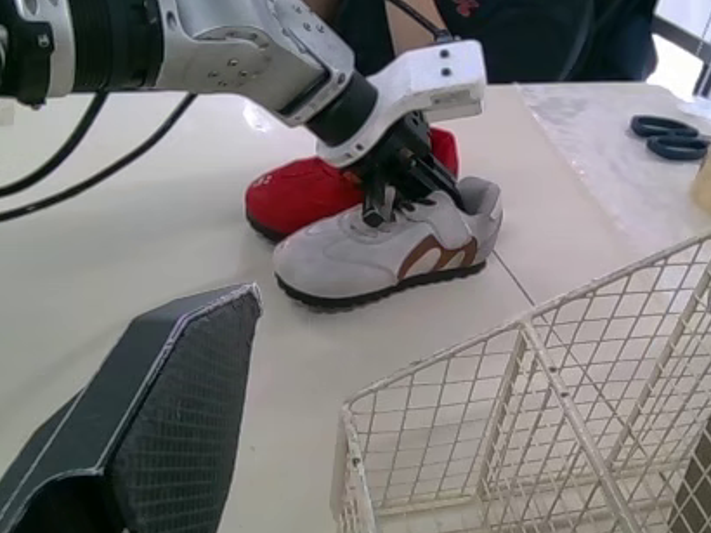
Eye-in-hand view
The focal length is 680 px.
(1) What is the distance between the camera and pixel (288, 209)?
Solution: The camera is 48.3 centimeters from pixel (288, 209).
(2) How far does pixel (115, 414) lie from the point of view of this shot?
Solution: Close to 6.6 centimeters.
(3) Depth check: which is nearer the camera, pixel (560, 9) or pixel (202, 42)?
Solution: Pixel (202, 42) is nearer.
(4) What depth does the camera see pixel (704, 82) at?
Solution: 101.9 centimeters or so.
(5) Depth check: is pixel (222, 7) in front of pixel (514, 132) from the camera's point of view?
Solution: yes
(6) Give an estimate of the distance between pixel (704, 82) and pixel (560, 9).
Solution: Straight line: 26.6 centimeters.
